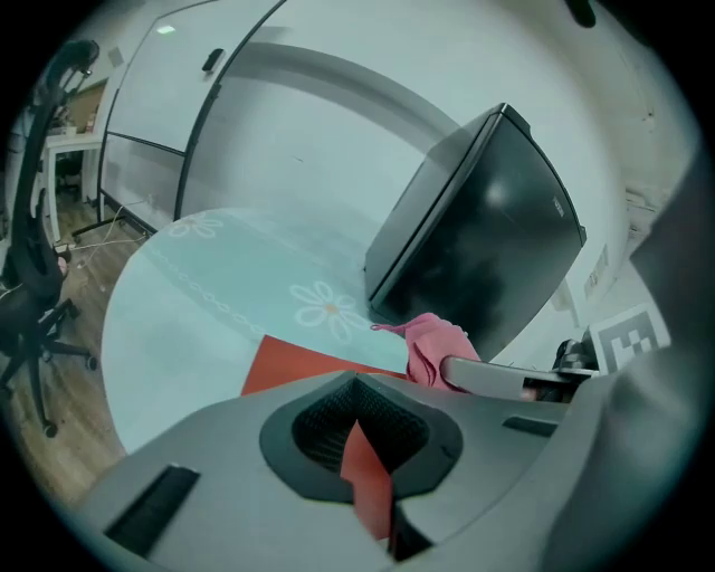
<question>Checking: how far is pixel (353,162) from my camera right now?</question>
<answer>approx. 67.9 cm</answer>
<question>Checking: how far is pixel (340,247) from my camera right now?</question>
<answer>approx. 61.4 cm</answer>
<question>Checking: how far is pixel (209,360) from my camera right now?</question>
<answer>approx. 12.4 cm</answer>
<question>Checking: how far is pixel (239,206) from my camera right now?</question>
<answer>approx. 75.5 cm</answer>
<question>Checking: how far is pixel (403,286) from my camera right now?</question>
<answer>approx. 28.3 cm</answer>
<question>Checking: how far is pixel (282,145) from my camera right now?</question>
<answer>approx. 63.0 cm</answer>
